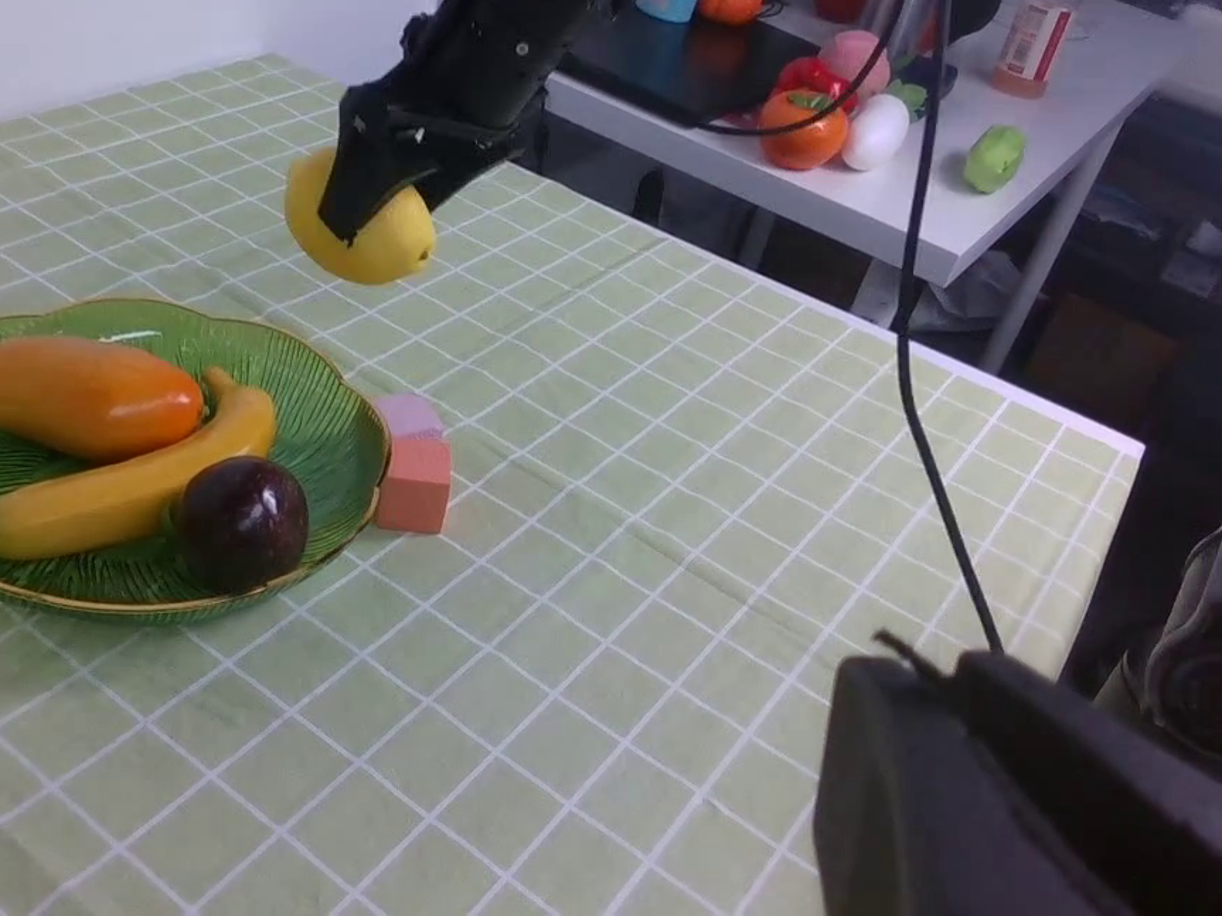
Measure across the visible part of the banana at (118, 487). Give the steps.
Physical size ≈ 15.2 cm
Opposite edges: (3, 558), (268, 396)
Size in pixels = √((268 − 3)² + (558 − 396)²) = 311 px
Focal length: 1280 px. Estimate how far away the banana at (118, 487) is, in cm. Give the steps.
Distance from the camera = focal length × physical size ÷ size in pixels = 1280 × 15.2 ÷ 311 = 62.6 cm
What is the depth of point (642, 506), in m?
0.700
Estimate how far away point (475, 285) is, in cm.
86.1
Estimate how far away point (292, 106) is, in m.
1.043
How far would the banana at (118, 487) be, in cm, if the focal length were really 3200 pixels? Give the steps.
Distance from the camera = focal length × physical size ÷ size in pixels = 3200 × 15.2 ÷ 311 = 156.4 cm
